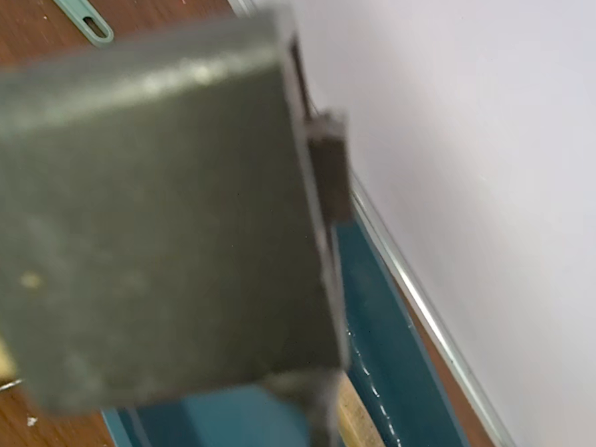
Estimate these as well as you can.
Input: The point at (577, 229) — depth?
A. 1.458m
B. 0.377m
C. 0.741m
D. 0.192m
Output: B
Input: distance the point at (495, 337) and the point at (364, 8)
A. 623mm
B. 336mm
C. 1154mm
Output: B
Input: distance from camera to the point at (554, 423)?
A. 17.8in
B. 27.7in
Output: A
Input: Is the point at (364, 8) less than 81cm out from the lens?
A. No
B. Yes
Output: B
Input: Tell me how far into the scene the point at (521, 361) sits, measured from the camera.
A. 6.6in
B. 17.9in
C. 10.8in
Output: B
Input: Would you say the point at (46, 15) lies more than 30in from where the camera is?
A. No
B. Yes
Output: A
